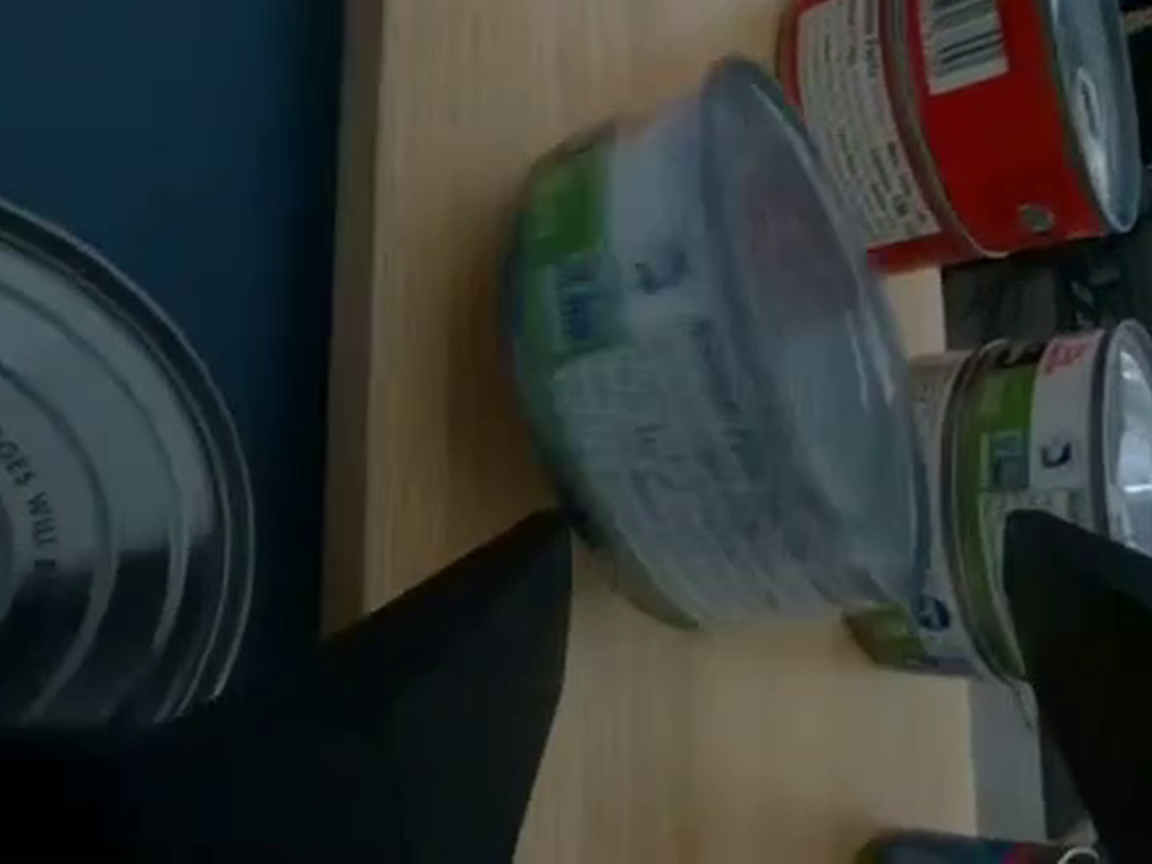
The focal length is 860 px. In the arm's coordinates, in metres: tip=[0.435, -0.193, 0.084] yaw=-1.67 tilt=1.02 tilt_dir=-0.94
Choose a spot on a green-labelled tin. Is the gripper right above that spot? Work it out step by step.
Green-labelled tin: at (699, 349)
Spot straight below the gripper: (752, 539)
Error right in the picture ≈ -0.013 m
Error up in the picture ≈ 0.023 m
Picture right, in the arm's axes = (cos(yaw), sin(yaw)) = (cos(-1.67), sin(-1.67)) = (-0.099, -0.995)
Picture up, in the arm's axes = (-sin(yaw), cos(yaw)) = (0.995, -0.099)
Move = error right × picture right + error up × picture up = -0.013 × (-0.099, -0.995) + 0.023 × (0.995, -0.099) = (0.024, 0.011) m
New position = tip + move = (0.435, -0.193) + (0.024, 0.011) = (0.459, -0.182) m
Length of the move = √(0.024² + 0.011²) = 0.026 m
Lined up (within 0.02 m)? 0.026 ≥ 0.02, so no
